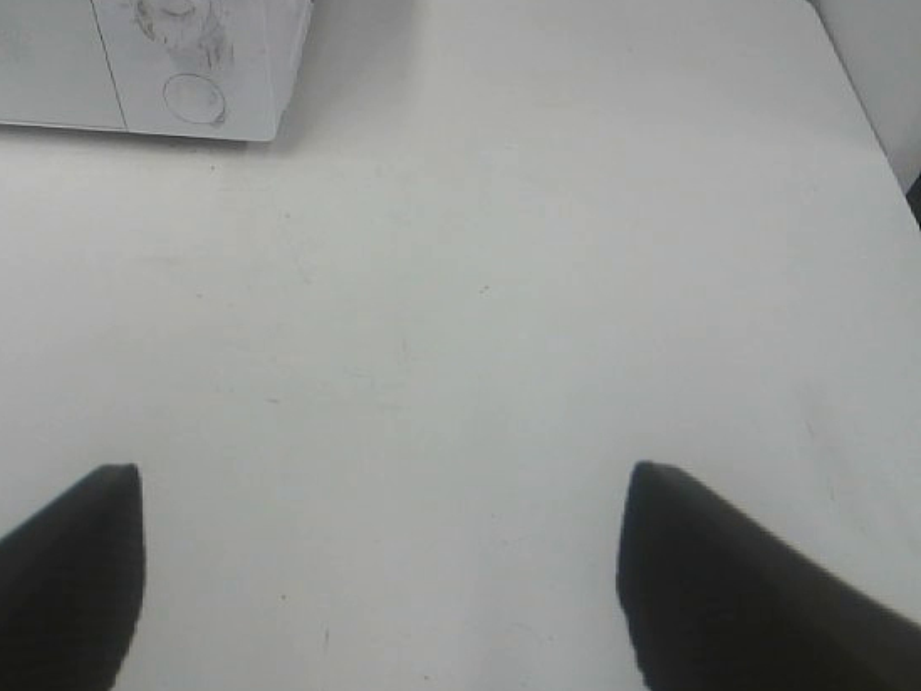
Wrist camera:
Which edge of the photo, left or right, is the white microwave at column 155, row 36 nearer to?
left
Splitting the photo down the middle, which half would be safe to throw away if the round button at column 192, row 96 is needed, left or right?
right
